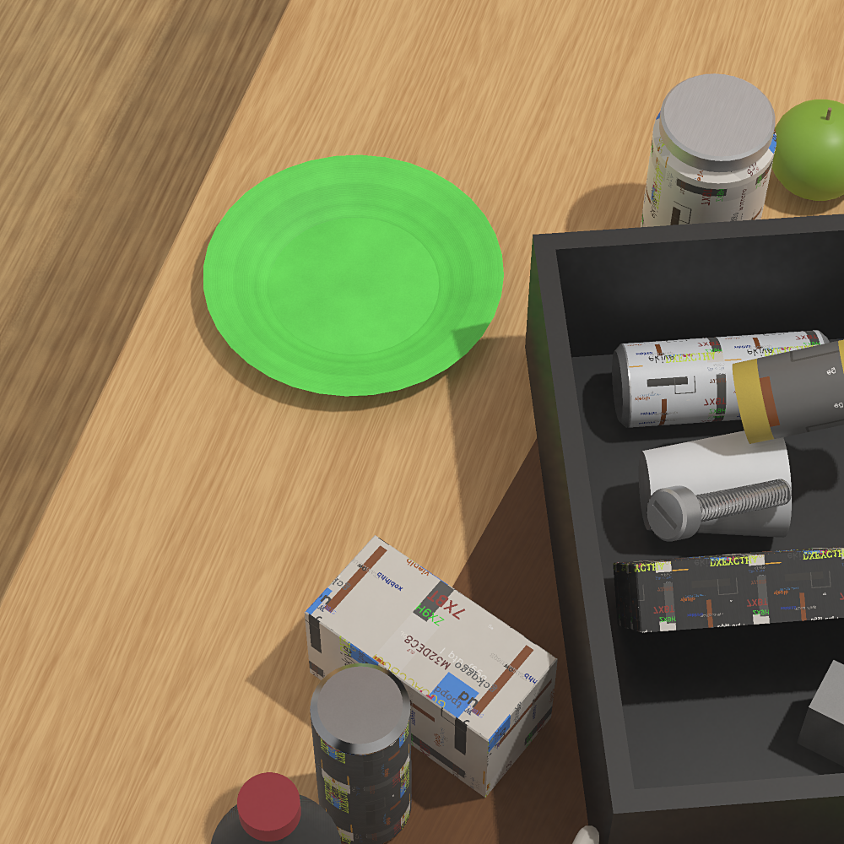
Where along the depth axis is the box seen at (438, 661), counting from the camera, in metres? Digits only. 1.25
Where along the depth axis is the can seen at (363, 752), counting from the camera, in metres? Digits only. 1.16
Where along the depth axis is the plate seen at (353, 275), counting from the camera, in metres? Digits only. 1.49
